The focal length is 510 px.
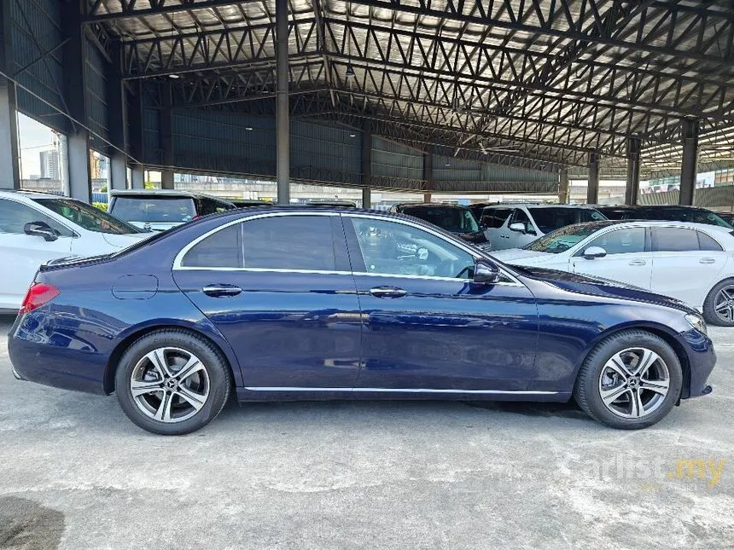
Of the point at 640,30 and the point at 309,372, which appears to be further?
the point at 640,30

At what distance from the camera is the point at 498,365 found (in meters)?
3.54

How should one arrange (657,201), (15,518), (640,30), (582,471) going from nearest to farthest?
1. (15,518)
2. (582,471)
3. (640,30)
4. (657,201)

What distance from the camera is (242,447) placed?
11.0 feet

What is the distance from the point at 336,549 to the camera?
93.0 inches

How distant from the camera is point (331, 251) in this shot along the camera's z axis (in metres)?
3.59

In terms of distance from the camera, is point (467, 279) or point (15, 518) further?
point (467, 279)

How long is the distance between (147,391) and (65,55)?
19.1m

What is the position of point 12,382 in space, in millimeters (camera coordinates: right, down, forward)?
(-3173, 962, 4527)

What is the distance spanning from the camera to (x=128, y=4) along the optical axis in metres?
17.4

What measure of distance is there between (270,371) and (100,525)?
131 centimetres

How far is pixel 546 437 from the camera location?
354cm

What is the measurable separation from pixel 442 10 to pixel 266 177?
23.8m

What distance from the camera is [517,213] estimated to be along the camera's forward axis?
1311cm

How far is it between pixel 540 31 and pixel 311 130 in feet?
89.1

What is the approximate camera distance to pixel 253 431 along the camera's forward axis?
3600 mm

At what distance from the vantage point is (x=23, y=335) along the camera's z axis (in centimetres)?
350

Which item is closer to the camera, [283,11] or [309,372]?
[309,372]

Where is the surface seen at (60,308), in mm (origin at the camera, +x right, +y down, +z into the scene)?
(-2094, 227, 3453)

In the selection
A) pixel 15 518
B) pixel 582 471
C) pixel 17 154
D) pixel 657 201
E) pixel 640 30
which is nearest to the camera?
pixel 15 518

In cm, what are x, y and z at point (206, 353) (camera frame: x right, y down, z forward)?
(-108, 53, 343)

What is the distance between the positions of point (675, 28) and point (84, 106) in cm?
2030

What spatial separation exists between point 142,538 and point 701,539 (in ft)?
8.91
